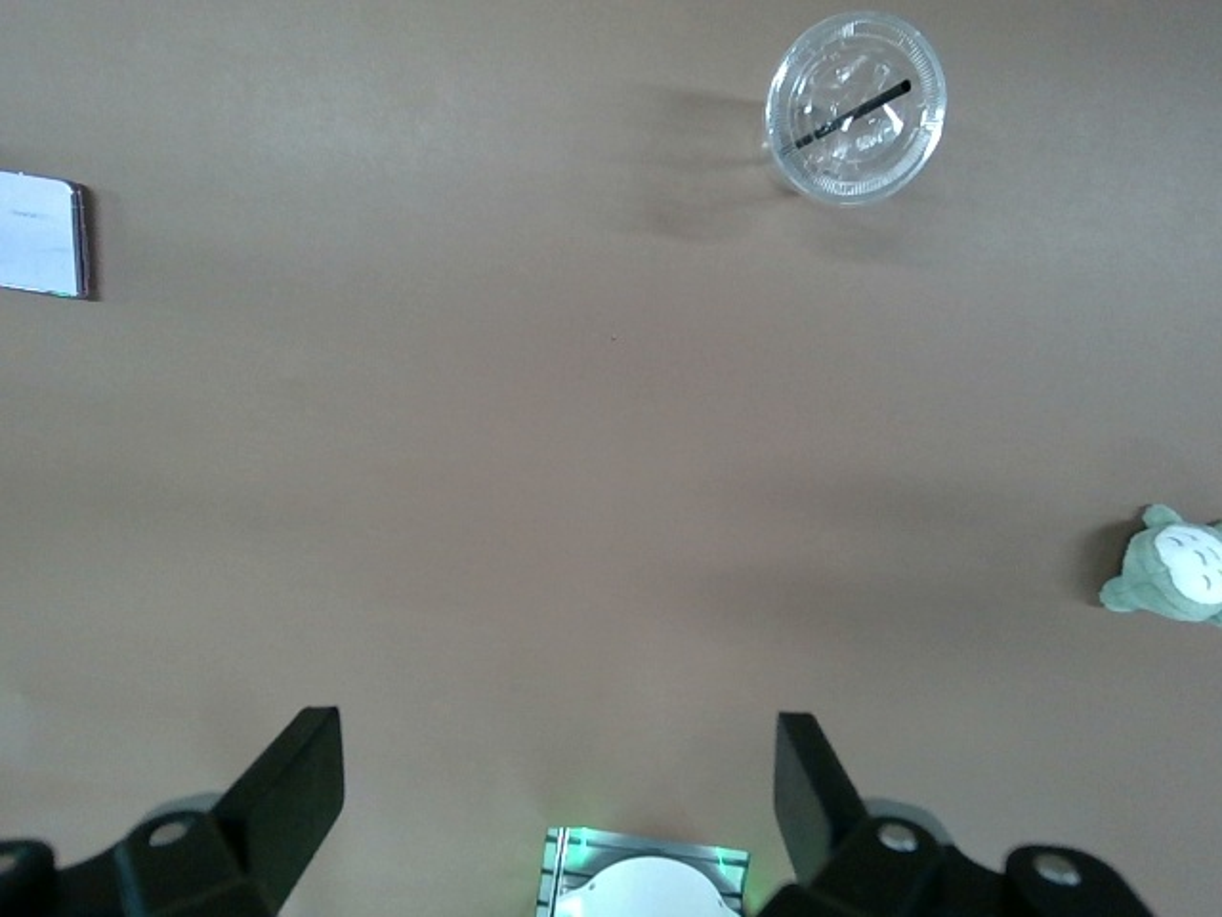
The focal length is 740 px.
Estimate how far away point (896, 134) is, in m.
0.402
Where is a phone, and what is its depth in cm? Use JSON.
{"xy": [44, 232], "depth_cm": 55.6}
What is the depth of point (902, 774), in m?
0.679
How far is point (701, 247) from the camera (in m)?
0.564
